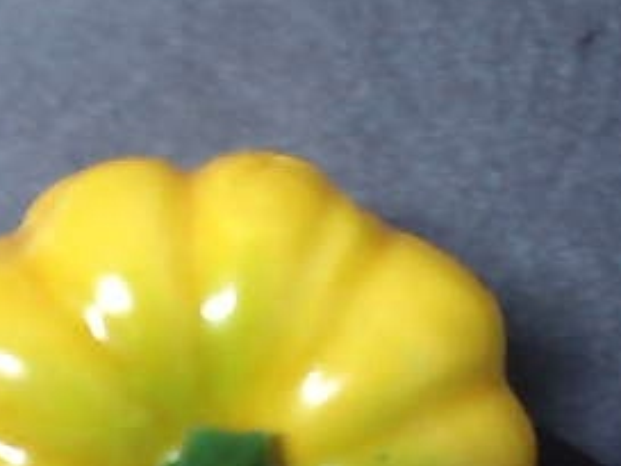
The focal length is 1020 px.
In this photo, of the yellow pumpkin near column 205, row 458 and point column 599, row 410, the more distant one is point column 599, row 410.
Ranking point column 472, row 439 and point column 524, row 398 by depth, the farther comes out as point column 524, row 398.
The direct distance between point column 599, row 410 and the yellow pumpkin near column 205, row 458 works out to 0.085 m.
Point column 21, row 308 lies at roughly 0.099 m from the camera.
